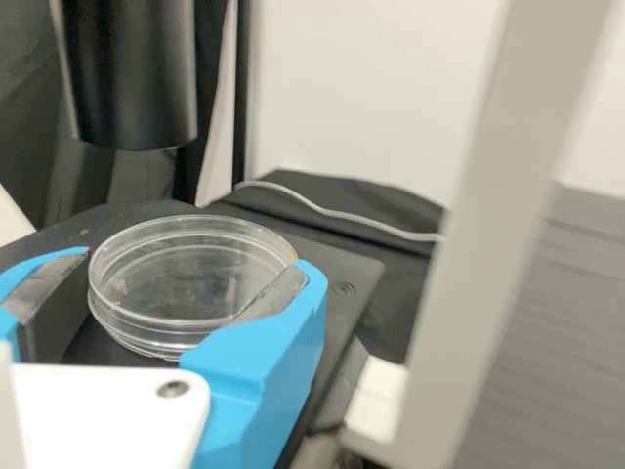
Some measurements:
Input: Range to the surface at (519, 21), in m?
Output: 0.103
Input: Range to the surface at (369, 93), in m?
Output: 0.720
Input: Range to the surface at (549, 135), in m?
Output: 0.108
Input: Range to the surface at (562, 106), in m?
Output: 0.105
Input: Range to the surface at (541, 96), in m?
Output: 0.106
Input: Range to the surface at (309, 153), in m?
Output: 0.791
